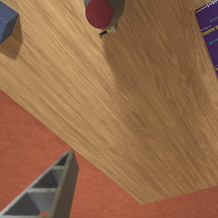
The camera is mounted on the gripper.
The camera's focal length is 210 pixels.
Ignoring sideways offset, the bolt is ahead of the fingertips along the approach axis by 33.3 cm.
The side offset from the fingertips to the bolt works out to 5.7 cm to the left.
